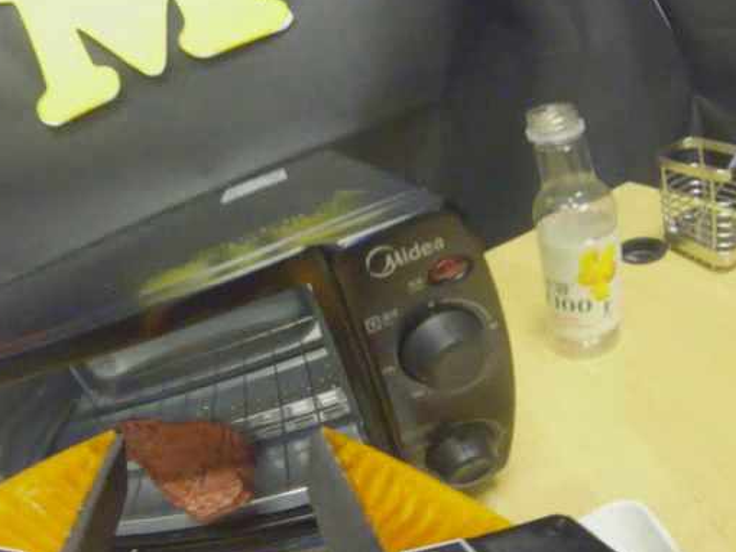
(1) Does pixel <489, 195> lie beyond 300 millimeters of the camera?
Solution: Yep.
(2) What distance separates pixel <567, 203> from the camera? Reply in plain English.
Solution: The distance between the lens and pixel <567, 203> is 300 millimeters.
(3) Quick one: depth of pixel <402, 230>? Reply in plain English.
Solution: The distance between the lens and pixel <402, 230> is 170 millimeters.
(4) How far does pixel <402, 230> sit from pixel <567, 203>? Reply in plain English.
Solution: The actual distance between pixel <567, 203> and pixel <402, 230> is close to 187 millimeters.
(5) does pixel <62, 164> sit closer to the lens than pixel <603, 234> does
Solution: Nope.
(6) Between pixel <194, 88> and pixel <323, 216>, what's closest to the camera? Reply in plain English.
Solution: When pixel <194, 88> and pixel <323, 216> are compared by distance to the camera, the closer is pixel <323, 216>.
